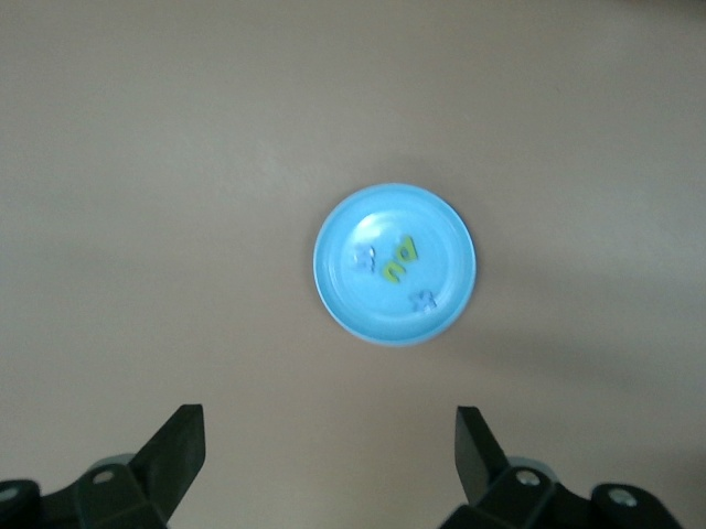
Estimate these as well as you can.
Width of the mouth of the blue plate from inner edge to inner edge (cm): 18.9
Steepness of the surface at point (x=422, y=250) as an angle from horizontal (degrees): 1
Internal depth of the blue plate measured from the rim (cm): 1.7
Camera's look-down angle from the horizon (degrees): 81
